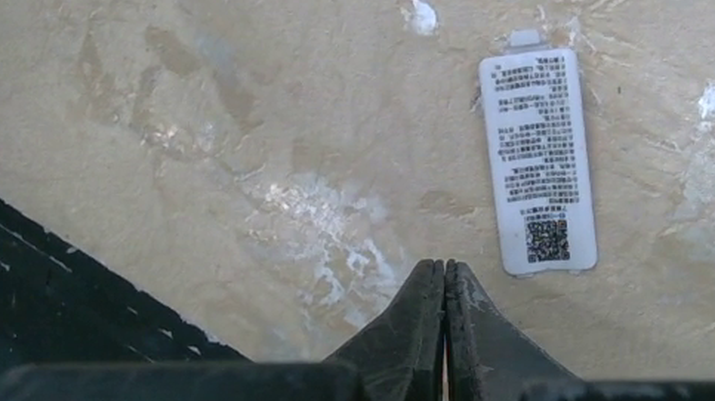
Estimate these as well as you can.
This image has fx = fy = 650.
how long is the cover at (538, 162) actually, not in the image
End to end, the cover at (538, 162) spans about 57 mm.
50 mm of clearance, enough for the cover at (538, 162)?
yes
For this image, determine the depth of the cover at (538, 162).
The depth of the cover at (538, 162) is 162 mm.
